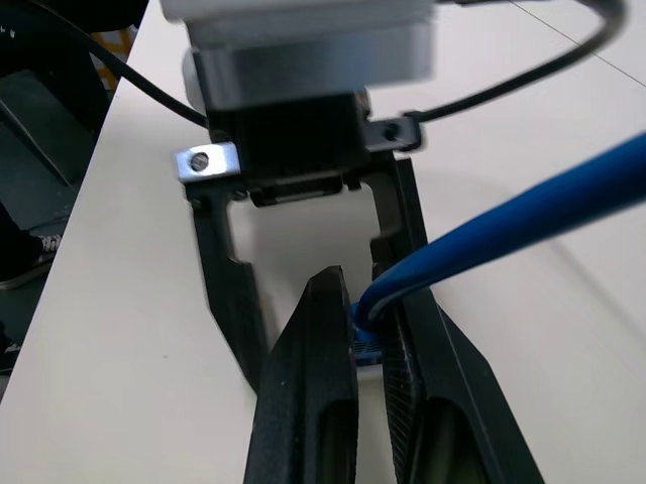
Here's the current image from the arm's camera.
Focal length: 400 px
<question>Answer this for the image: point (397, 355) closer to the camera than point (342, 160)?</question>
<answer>Yes.</answer>
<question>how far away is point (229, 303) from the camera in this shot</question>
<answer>11.9 centimetres.</answer>
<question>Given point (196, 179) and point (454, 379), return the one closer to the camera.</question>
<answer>Point (454, 379).</answer>
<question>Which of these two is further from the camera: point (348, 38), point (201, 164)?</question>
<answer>Point (201, 164).</answer>
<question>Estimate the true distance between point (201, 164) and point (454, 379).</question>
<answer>9.0 centimetres.</answer>
